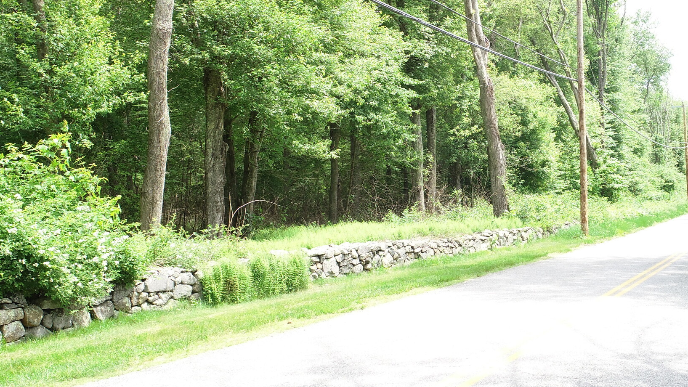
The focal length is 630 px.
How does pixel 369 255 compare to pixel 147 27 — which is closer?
pixel 369 255

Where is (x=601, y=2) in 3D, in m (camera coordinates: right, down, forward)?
(16.58, -12.37, 38.11)

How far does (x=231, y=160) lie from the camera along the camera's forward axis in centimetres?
2408

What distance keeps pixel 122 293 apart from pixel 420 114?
2020 centimetres

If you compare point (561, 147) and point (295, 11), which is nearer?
point (295, 11)

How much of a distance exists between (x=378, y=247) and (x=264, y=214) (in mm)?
11290

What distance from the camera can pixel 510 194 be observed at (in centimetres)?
2540

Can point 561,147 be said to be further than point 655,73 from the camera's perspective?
No

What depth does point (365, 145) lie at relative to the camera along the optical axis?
94.6 ft

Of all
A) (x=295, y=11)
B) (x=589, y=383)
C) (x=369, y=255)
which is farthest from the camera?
(x=295, y=11)

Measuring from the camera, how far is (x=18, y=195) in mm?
9230

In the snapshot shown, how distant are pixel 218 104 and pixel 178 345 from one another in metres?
14.0

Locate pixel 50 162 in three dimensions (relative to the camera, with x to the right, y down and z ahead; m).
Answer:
(-5.10, -0.58, 12.44)

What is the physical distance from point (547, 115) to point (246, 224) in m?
18.5

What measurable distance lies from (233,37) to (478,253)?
9637mm

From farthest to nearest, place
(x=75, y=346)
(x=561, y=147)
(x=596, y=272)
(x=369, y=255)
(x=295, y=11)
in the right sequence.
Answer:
1. (x=561, y=147)
2. (x=295, y=11)
3. (x=369, y=255)
4. (x=596, y=272)
5. (x=75, y=346)

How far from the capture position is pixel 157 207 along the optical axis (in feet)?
44.3

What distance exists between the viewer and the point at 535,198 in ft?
81.5

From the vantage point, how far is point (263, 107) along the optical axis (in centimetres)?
1966

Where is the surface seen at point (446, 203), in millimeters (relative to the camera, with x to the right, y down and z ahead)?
(4500, 420, 26979)

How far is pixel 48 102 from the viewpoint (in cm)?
1879

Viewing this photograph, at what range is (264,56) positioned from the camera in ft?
62.9

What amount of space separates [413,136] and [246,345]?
19157 millimetres
